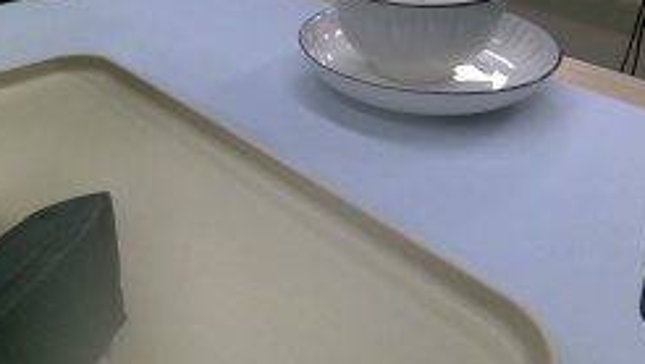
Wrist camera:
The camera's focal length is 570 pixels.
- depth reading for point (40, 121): 14 in
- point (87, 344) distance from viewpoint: 3 in
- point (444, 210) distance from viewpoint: 11 in
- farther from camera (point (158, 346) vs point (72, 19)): point (72, 19)
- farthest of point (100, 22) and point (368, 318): point (100, 22)
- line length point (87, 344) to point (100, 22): 19 in
